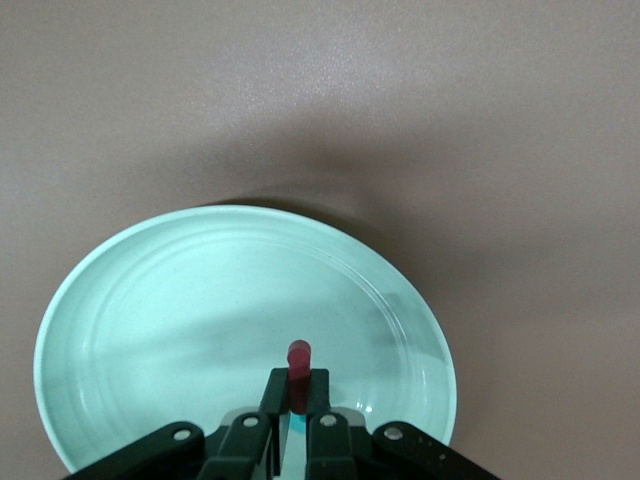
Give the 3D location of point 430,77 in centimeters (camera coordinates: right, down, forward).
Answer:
(4.5, -7.0, 16.2)

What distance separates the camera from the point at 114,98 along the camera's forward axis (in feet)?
0.546

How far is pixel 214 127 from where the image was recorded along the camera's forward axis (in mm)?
169

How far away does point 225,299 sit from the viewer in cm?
18.6

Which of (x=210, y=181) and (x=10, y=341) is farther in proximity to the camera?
(x=10, y=341)

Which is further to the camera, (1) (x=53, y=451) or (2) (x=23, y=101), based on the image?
(1) (x=53, y=451)

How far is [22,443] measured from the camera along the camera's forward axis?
223mm

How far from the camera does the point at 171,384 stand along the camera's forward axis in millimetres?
200

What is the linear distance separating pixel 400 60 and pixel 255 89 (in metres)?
0.062

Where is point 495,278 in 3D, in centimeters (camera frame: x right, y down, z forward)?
(8.3, 1.7, 18.7)

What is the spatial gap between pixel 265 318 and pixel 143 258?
0.205 ft

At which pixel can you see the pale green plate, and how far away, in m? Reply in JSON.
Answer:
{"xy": [151, 299], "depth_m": 0.186}

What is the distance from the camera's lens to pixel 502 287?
0.188 meters

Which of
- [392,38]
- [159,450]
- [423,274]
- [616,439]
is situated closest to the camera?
[159,450]

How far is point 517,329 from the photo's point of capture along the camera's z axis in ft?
0.638

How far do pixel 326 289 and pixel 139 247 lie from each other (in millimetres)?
85

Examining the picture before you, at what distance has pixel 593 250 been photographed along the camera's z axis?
7.16 inches

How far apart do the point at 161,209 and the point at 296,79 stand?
8.5 centimetres
